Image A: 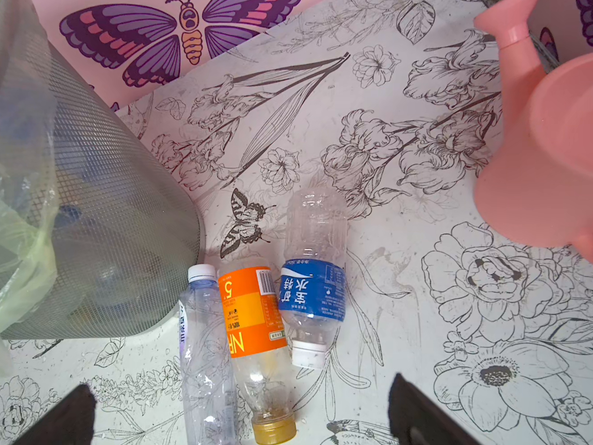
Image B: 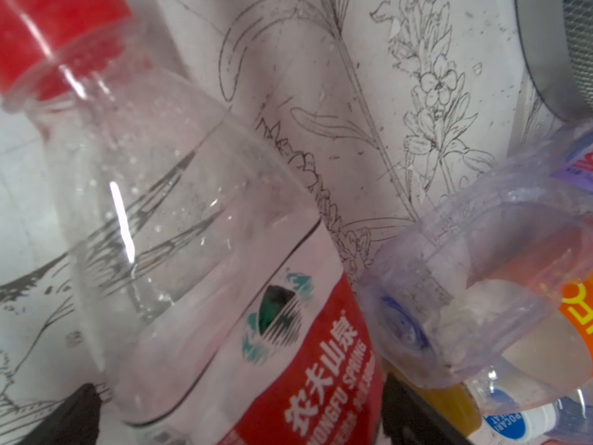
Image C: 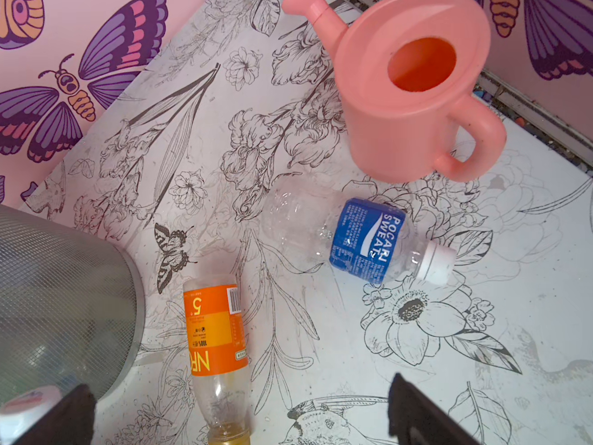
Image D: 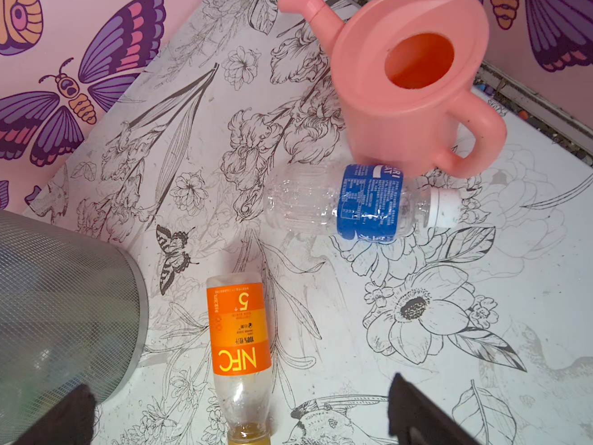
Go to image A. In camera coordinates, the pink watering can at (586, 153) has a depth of 23 cm.
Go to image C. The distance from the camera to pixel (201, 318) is 28 cm.
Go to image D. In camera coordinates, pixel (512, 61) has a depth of 35 cm.
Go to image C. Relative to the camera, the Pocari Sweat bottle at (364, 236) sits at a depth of 26 cm.
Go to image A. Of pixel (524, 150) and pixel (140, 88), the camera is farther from pixel (140, 88).
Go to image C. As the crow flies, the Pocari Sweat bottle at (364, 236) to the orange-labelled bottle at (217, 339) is 16 cm.
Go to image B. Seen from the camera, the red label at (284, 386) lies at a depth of 8 cm.
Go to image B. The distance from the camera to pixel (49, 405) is 9 cm.
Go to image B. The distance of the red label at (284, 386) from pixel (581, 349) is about 16 cm.
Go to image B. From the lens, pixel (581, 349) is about 16 cm away.
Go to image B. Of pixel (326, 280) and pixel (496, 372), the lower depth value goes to pixel (326, 280).
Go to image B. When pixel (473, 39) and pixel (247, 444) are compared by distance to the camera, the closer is pixel (247, 444).
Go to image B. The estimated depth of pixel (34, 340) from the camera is 8 cm.
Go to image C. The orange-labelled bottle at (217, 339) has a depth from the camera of 28 cm.
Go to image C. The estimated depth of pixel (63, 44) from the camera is 39 cm.
